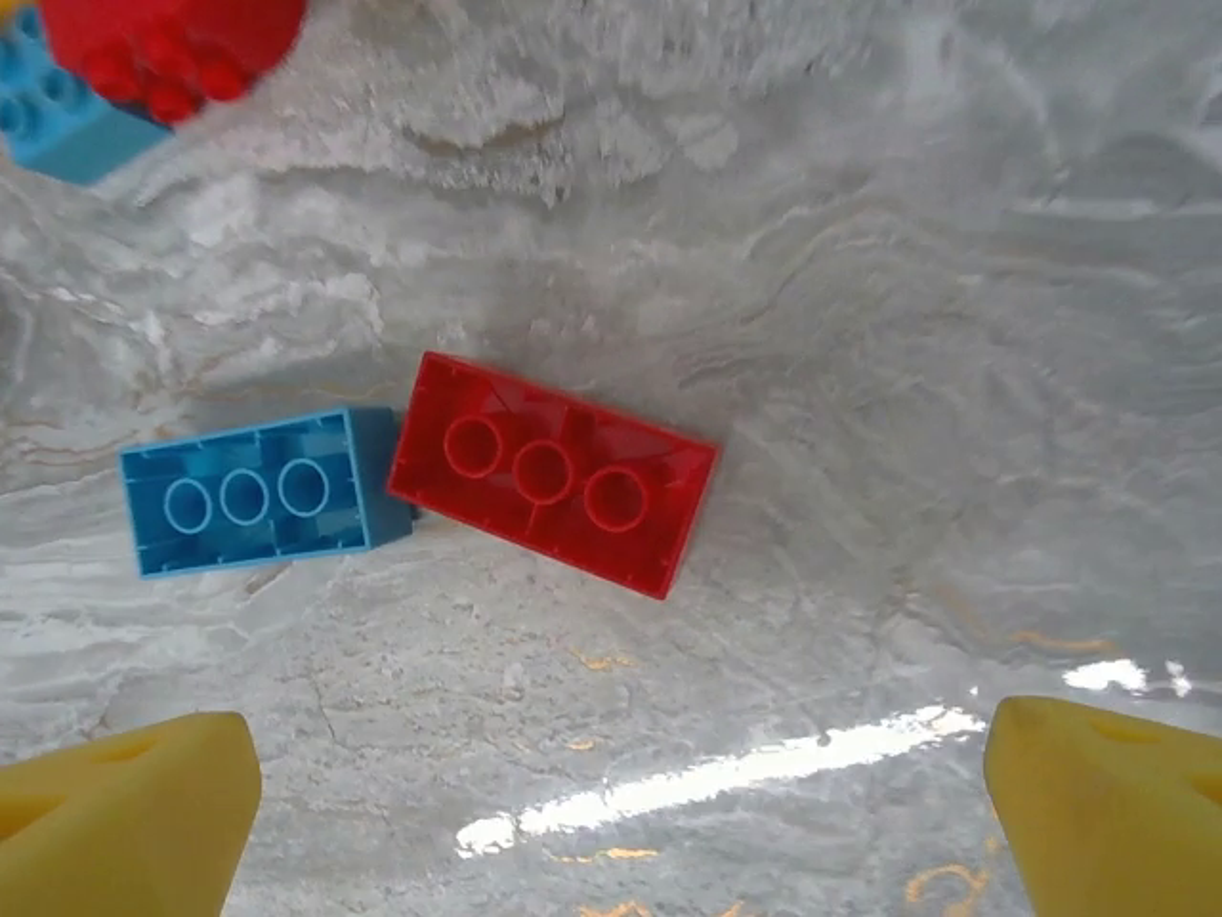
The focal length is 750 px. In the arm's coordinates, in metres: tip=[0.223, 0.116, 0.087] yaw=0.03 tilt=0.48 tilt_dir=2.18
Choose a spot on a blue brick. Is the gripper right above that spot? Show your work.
Blue brick: pixel (245, 493)
Going straight down, the gripper lands at: (712, 600)
Error right in the image ≈ -0.105 m
Error up in the image ≈ 0.025 m
Image right, in the arm's axes = (cos(yaw), sin(yaw)) = (cos(0.03), sin(0.03)) = (1.000, 0.030)
Image up, in the arm's axes = (-sin(yaw), cos(yaw)) = (-0.030, 1.000)
Move = error right × image right + error up × image up = -0.105 × (1.000, 0.030) + 0.025 × (-0.030, 1.000) = (-0.106, 0.022) m
Goal = tip + move = (0.223, 0.116) + (-0.106, 0.022) = (0.117, 0.138) m
Distance to move = √((-0.106)² + 0.022²) = 0.108 m
Lined up (within 0.02 m)? 0.108 ≥ 0.02, so no
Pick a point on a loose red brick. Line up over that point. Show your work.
Loose red brick: pixel (548, 474)
Going straight down, the gripper lands at: (712, 600)
Error right in the image ≈ -0.031 m
Error up in the image ≈ 0.030 m
Image right, in the arm's axes = (cos(yaw), sin(yaw)) = (cos(0.03), sin(0.03)) = (1.000, 0.030)
Image up, in the arm's axes = (-sin(yaw), cos(yaw)) = (-0.030, 1.000)
Move = error right × image right + error up × image up = -0.031 × (1.000, 0.030) + 0.030 × (-0.030, 1.000) = (-0.032, 0.029) m
Goal = tip + move = (0.223, 0.116) + (-0.032, 0.029) = (0.191, 0.145) m
Distance to move = √((-0.032)² + 0.029²) = 0.043 m
Lined up already (within 0.02 m)? 0.043 ≥ 0.02, so no
